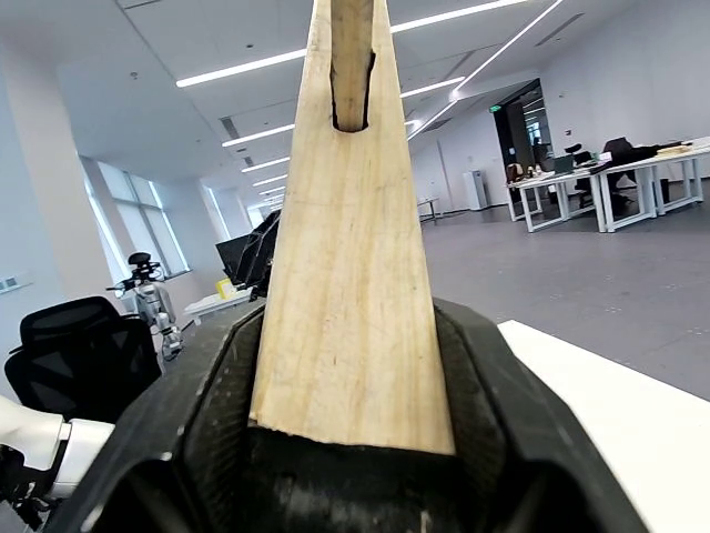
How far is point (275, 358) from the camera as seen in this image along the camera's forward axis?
7.5 centimetres

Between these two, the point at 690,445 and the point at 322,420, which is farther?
the point at 690,445

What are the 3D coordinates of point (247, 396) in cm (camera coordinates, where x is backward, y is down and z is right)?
(-7.4, 2.4, -2.2)

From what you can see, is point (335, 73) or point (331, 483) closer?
point (331, 483)

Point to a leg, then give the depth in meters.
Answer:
(348, 277), 0.085 meters

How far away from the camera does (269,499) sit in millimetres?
66

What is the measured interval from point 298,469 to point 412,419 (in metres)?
0.025

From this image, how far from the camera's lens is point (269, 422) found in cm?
6.9

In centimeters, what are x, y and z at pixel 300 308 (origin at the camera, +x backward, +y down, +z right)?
(-8.1, 0.5, -1.2)

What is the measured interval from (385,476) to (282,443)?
0.073 ft

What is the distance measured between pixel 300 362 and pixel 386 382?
0.064 ft

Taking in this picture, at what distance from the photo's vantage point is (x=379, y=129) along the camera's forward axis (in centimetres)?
10.5

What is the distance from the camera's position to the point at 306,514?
65 millimetres

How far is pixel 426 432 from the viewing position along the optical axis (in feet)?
0.221

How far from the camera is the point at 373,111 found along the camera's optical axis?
0.353ft

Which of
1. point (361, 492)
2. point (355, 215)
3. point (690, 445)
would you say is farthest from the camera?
point (690, 445)

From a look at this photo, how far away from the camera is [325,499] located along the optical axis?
6.5 centimetres

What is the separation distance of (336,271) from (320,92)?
6.6 cm
